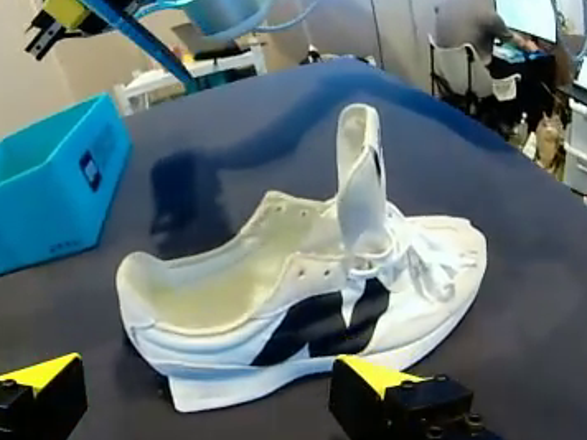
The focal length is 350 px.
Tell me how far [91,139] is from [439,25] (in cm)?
200.8

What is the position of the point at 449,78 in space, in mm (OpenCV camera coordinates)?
(1007, -852, 1885)

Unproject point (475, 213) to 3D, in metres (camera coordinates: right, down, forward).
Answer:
(0.213, -0.009, 0.364)

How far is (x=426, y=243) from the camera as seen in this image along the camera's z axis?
22.4cm

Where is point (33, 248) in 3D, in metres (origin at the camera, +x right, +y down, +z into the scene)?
(-0.358, 0.039, 0.387)

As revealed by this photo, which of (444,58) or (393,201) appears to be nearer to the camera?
(393,201)

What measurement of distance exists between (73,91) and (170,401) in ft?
9.233

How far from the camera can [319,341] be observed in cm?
21.3

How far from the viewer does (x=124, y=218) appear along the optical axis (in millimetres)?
465

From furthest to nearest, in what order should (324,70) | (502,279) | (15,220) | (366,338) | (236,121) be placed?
(324,70)
(236,121)
(15,220)
(502,279)
(366,338)

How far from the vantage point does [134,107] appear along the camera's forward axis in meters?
1.677

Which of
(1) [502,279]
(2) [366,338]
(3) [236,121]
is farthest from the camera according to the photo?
(3) [236,121]

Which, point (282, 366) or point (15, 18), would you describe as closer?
point (282, 366)

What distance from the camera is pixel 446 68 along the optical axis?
6.027ft

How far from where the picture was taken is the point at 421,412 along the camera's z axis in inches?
2.77

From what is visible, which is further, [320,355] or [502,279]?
[502,279]

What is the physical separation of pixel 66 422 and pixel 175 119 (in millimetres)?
804

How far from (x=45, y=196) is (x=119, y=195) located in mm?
173

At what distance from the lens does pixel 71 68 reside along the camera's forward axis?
6.863ft

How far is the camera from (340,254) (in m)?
0.206

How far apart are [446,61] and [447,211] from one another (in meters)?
1.854

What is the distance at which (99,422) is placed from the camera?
0.219 m

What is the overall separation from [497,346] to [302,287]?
0.184 metres
